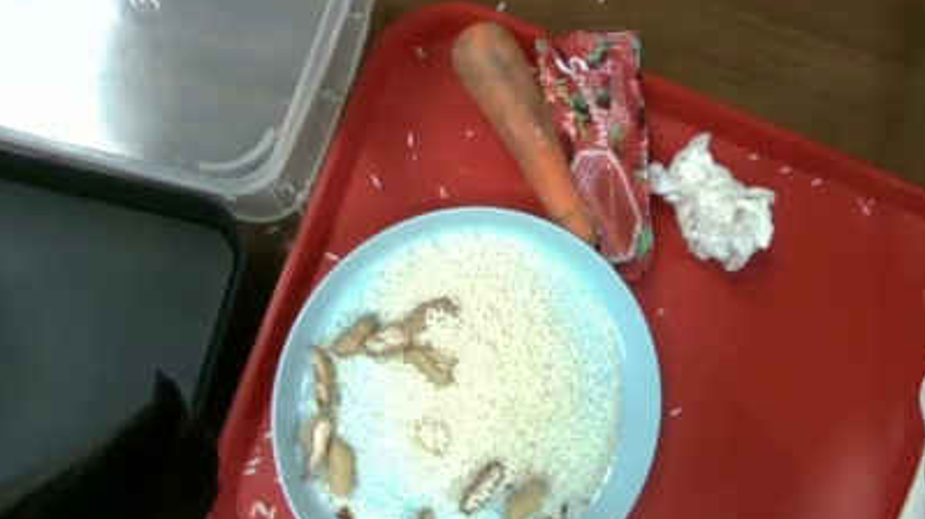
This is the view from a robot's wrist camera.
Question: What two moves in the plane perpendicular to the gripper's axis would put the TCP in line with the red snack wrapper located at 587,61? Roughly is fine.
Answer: Go 0.01 meters to the right and 0.05 meters down.

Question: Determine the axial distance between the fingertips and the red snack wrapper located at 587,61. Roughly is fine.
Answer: Still 0.31 meters.

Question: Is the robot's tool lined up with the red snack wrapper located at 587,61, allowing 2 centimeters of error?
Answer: no

